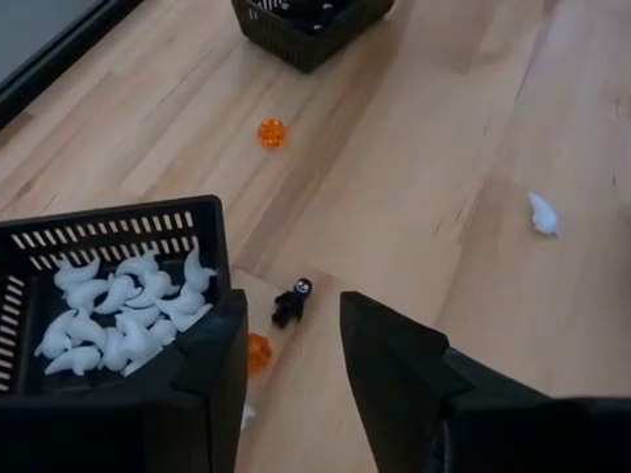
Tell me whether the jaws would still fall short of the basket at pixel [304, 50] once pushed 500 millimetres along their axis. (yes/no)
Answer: No.
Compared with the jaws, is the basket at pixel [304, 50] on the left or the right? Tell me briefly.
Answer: Right.
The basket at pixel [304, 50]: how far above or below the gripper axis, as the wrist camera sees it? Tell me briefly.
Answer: That's 84 millimetres up, gripper frame.
